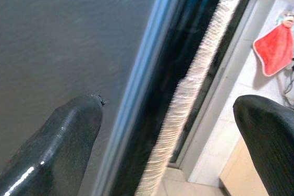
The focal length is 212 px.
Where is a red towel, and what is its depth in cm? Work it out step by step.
Location: (273, 50)
Endpoints: (267, 33), (293, 58)
Span in pixels = sqrt((293 - 267)^2 + (58 - 33)^2) = 36 px
True span ≈ 19.0 cm
Depth = focal length * true span / span in pixels = 212 * 19.0 / 36 = 111.9 cm
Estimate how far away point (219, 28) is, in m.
0.112
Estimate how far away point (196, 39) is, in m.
0.109
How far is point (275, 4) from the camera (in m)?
1.045
